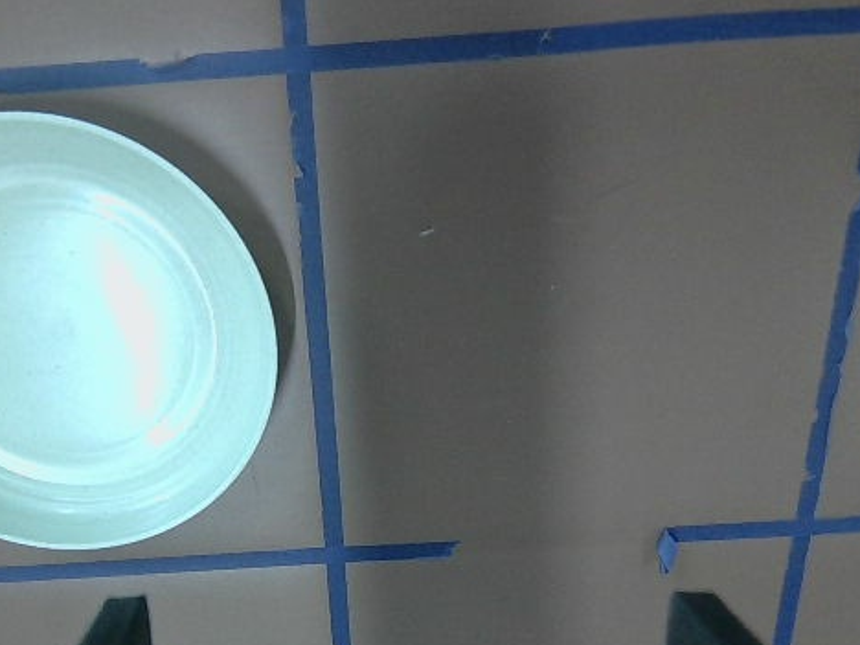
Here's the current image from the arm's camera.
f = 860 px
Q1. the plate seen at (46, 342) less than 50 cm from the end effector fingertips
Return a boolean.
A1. true

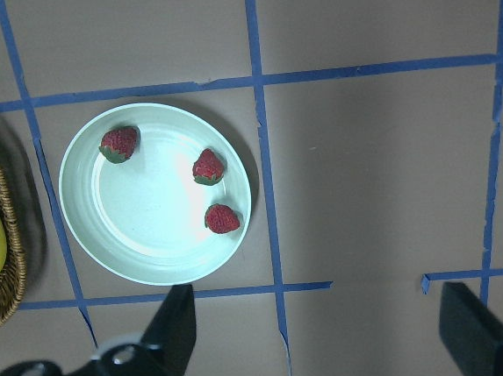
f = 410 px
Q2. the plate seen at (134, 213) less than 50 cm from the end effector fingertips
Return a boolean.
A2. true

